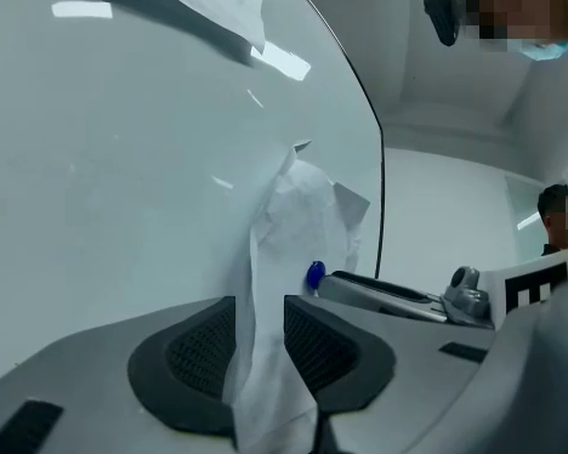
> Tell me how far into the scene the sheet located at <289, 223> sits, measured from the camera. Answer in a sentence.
Relative to the camera, the sheet located at <289, 223> sits at a depth of 0.159 m.
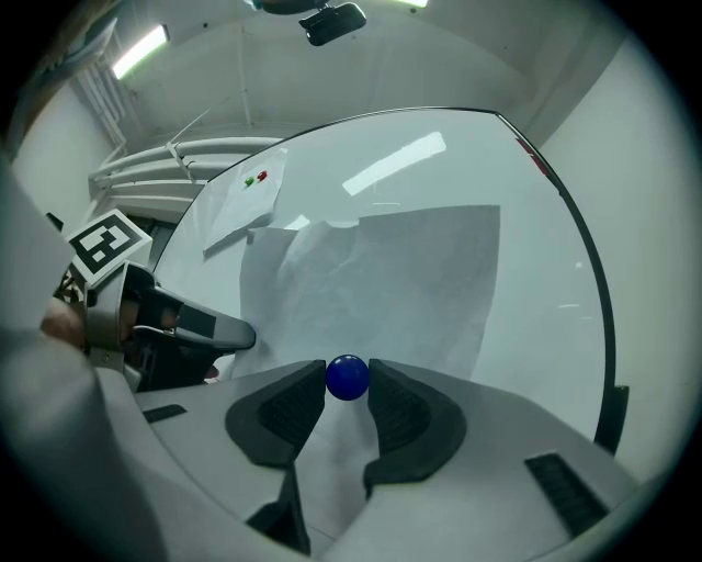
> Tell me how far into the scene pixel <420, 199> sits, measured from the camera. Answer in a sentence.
Relative to the camera, pixel <420, 199> sits at a depth of 0.179 m.
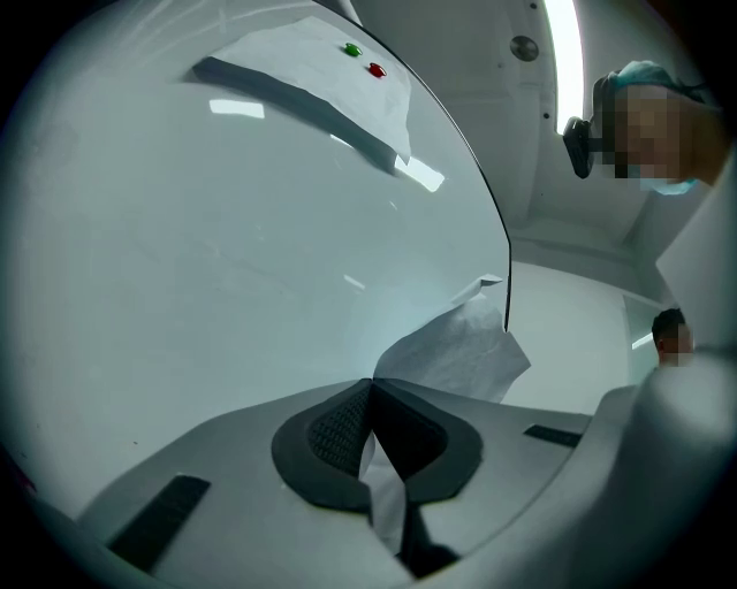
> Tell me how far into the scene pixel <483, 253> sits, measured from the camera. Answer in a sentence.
Relative to the camera, pixel <483, 253> sits at a depth of 0.280 m.
